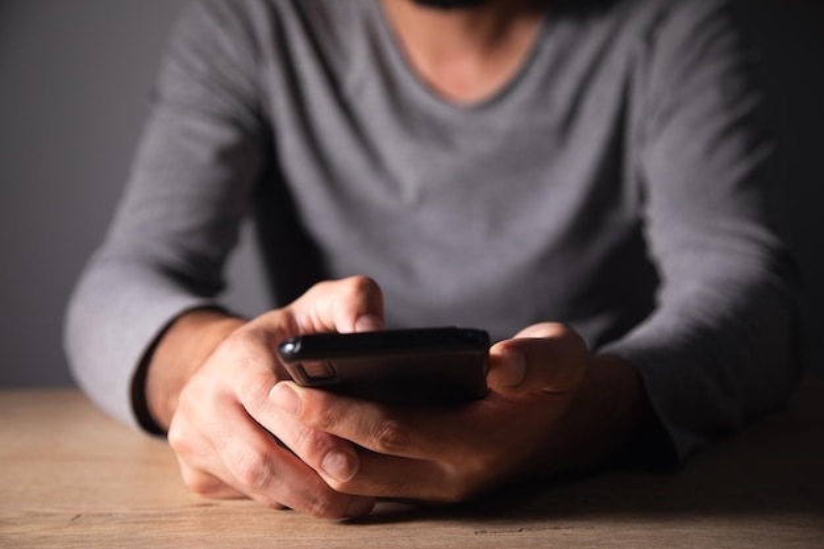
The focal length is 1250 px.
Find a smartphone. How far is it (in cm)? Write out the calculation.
Position in the image: (394, 364)
Edges: (281, 358), (486, 366)
Apparent size = √((486 − 281)² + (366 − 358)²) = 205 px
True size ≈ 7.6 cm
Depth = focal length × true size ÷ apparent size = 1250 × 7.6 ÷ 205 = 46.3 cm
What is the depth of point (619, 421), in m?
0.597
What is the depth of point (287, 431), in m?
0.511
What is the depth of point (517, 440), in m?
0.529
